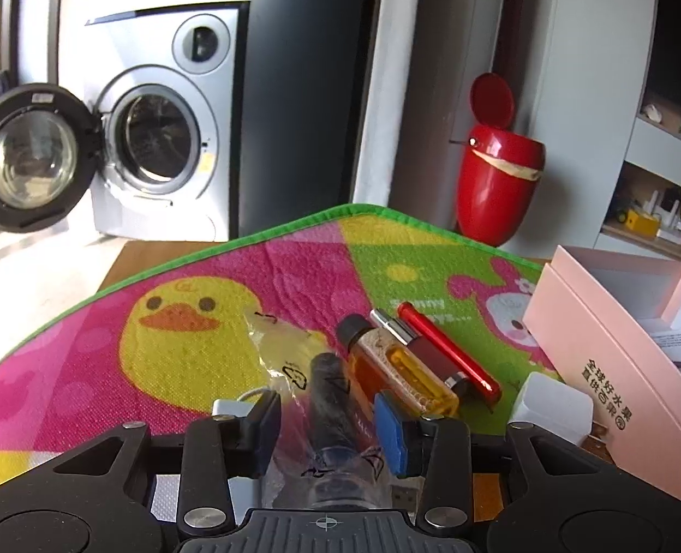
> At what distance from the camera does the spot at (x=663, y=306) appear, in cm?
31.1 centimetres
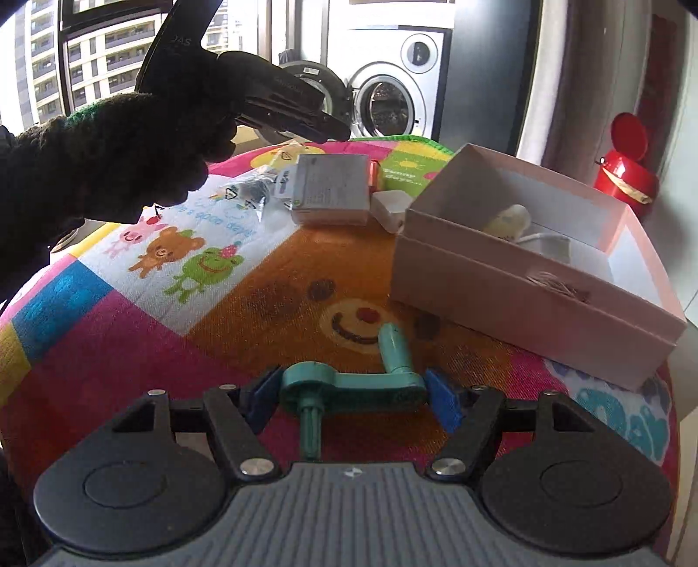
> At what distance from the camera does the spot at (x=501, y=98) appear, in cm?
94.1 centimetres
